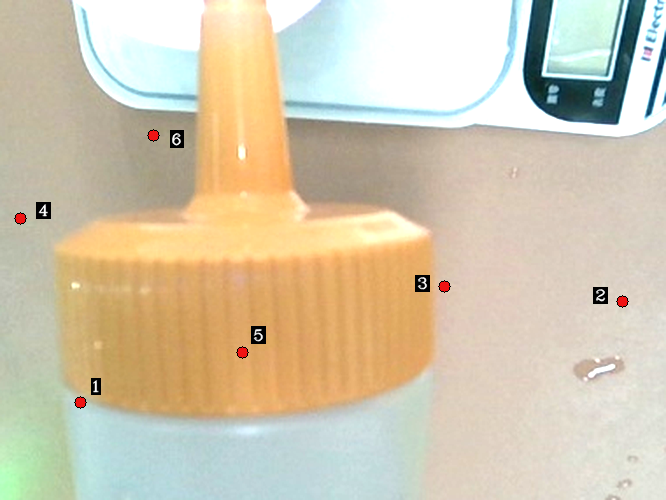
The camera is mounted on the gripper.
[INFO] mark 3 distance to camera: 288 mm
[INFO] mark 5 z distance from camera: 89 mm
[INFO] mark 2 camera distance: 273 mm
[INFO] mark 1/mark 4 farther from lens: mark 4
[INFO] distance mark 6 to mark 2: 205 mm
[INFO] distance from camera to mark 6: 288 mm
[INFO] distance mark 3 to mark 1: 213 mm
